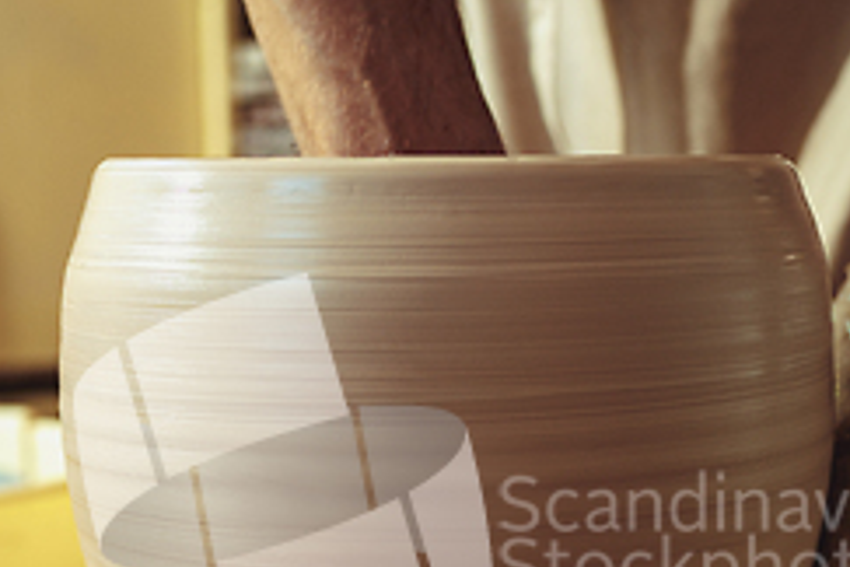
How far back from the lens is the clay pot? Use a full sentence.
=> Relative to the camera, the clay pot sits at a depth of 23.3 inches.
